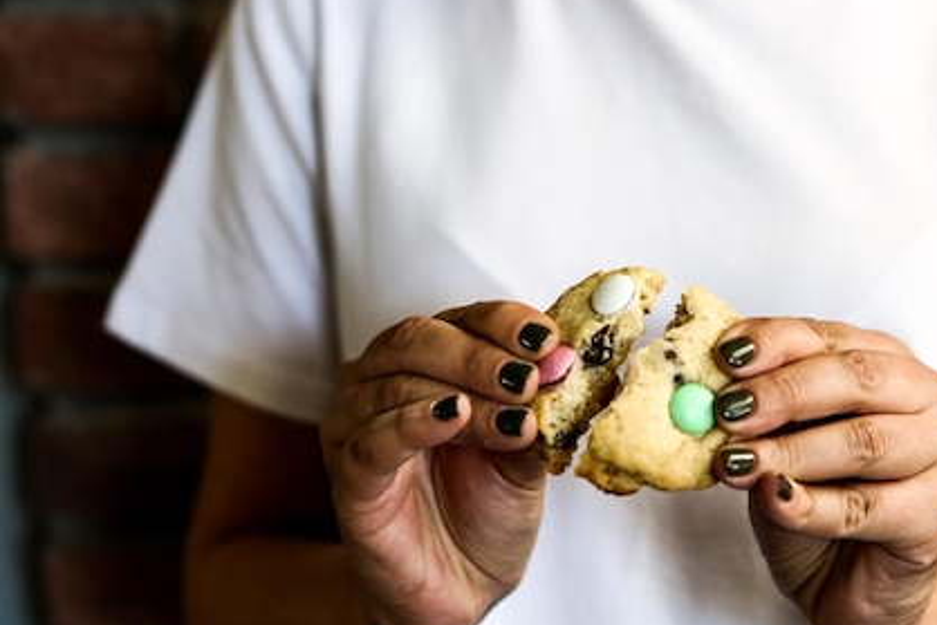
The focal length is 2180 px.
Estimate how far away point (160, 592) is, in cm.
96.3
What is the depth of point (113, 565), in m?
0.957
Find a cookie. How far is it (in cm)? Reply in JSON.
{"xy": [664, 408], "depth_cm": 65.8}
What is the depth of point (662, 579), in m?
0.768
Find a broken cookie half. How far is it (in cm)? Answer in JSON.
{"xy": [648, 390], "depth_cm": 66.5}
